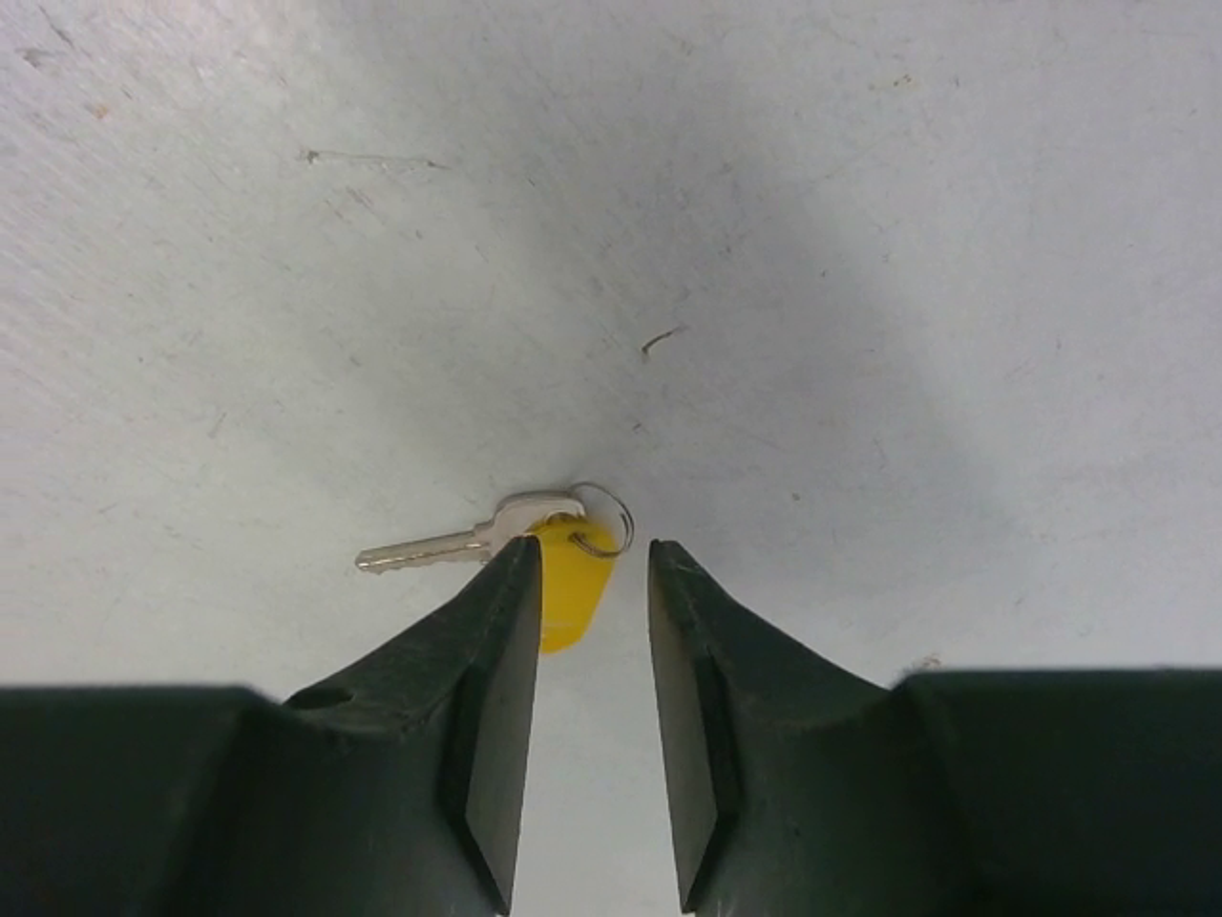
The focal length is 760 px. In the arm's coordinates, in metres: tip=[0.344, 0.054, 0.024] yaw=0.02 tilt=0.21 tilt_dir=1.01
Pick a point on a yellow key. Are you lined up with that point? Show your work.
Yellow key: pixel (575, 574)
Spot straight below the gripper: (584, 491)
Offset right in the picture ≈ -0.002 m
Offset up in the picture ≈ -0.022 m
Picture right, in the arm's axes = (cos(yaw), sin(yaw)) = (cos(0.02), sin(0.02)) = (1.000, 0.020)
Picture up, in the arm's axes = (-sin(yaw), cos(yaw)) = (-0.020, 1.000)
Move = offset right · picture right + offset up · picture up = -0.002 · (1.000, 0.020) + (-0.022) · (-0.020, 1.000) = (-0.002, -0.022) m
Target = tip + move = (0.344, 0.054) + (-0.002, -0.022) = (0.342, 0.032) m
Length of the move = √((-0.002)² + (-0.022)²) = 0.022 m
Lined up (within 0.02 m)? 0.022 ≥ 0.02, so no
